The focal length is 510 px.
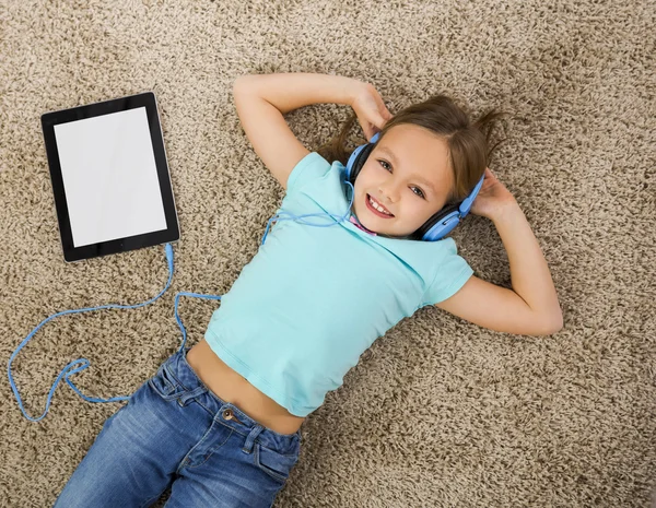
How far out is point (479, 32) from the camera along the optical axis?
1.01 m

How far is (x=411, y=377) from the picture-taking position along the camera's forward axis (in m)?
1.01

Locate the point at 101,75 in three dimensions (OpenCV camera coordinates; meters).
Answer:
(-0.47, -0.37, 1.06)

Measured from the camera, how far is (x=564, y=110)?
100 cm

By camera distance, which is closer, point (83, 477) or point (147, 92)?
point (83, 477)

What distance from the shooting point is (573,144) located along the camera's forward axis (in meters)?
0.99

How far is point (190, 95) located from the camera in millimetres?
1050

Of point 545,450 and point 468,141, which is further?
point 545,450

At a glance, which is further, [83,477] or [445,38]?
[445,38]

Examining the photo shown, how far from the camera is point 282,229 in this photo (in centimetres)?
89

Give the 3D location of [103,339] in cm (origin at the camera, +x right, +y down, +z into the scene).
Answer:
(-46, 17, 104)

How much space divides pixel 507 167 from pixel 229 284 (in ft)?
1.99

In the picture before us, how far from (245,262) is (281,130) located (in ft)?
0.91

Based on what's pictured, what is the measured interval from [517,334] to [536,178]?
31cm

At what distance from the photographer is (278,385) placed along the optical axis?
0.83 metres

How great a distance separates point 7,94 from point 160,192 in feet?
1.31

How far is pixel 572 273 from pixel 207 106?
0.81 metres

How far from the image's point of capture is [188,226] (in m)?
1.04

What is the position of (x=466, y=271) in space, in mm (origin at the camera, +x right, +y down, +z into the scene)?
(243, 31, 889)

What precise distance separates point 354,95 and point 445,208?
281 mm

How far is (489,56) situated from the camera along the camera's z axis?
101 cm
